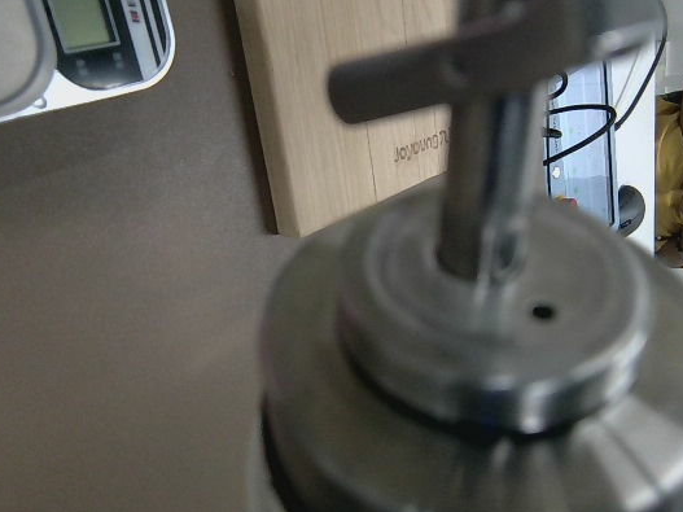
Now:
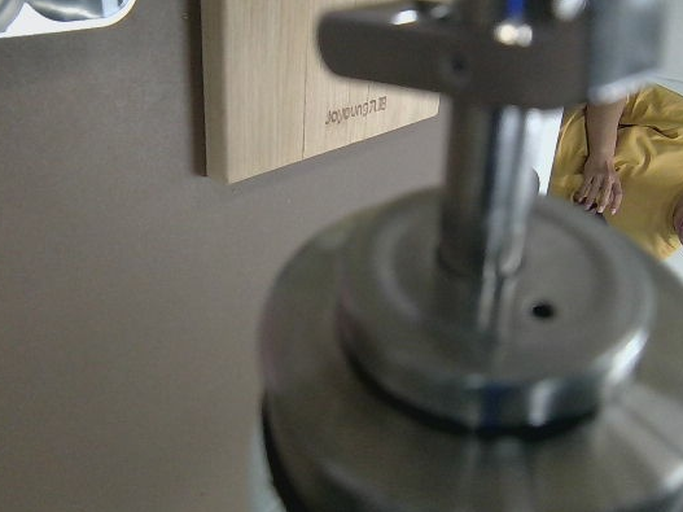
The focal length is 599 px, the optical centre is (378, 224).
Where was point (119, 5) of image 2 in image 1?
[158, 66]
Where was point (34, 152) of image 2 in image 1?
[96, 229]
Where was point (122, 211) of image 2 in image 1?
[195, 280]
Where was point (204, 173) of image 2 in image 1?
[275, 229]
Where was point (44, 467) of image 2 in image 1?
out of view
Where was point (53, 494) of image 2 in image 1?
out of view
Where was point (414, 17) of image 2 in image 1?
moved
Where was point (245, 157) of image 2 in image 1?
[314, 206]
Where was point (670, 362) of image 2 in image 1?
moved
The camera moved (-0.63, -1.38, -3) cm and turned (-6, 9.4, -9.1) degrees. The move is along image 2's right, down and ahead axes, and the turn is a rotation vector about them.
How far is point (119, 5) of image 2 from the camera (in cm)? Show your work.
Same point in image 1: (158, 66)
Lens distortion: small
With the camera's turn undone = (158, 66) rotated by (6, -9.4, 9.1) degrees = (65, -64)
Shift in y = -64 - 5 = -69 px
Pixels from centre = -64 - 224 = -288 px
Depth = (focal length * move down - pixels from centre * move ahead) / shift = (599 * (-1.38) - (-288) * (-3)) / (-69) = (-826.62 - 864) / (-69) = -1690.62 / (-69) = 24.5 cm
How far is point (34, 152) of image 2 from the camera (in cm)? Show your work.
Same point in image 1: (96, 229)
Lens distortion: small
With the camera's turn undone = (96, 229) rotated by (6, -9.4, 9.1) degrees = (-30, 106)
Shift in x = -30 - 34 = -64 px
Pixels from centre = -30 - 378 = -408 px
Depth = (focal length * move right - pixels from centre * move ahead) / shift = (599 * (-0.63) - (-408) * (-3)) / (-64) = (-377.37 - 1224) / (-64) = -1601.37 / (-64) = 25.0 cm
